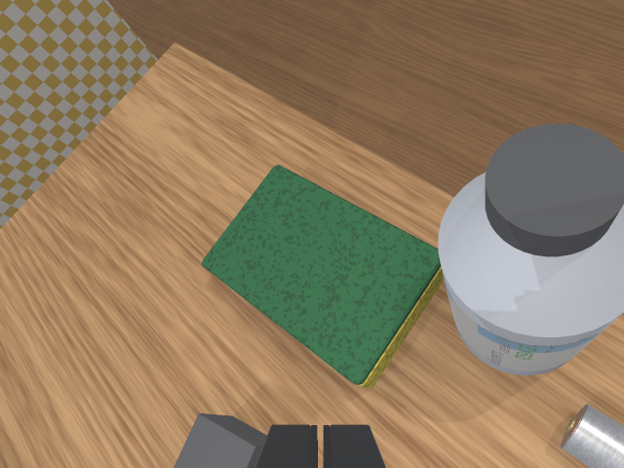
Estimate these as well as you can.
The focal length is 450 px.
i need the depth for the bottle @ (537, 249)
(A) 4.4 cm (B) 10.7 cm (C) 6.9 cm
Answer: (B) 10.7 cm
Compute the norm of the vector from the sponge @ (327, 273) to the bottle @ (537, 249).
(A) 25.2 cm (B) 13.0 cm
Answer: (B) 13.0 cm
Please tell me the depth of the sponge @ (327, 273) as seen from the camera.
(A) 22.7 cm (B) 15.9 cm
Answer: (A) 22.7 cm
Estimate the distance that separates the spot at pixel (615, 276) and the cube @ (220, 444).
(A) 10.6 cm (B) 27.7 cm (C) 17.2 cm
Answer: (C) 17.2 cm
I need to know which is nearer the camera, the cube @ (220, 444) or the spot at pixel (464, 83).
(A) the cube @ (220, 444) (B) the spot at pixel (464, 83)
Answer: (A) the cube @ (220, 444)
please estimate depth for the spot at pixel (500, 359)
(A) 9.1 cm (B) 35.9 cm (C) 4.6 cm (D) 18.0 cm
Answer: (D) 18.0 cm
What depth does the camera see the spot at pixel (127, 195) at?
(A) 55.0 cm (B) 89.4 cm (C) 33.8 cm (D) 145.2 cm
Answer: (C) 33.8 cm
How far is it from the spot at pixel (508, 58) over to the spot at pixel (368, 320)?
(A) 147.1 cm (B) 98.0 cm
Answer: (B) 98.0 cm
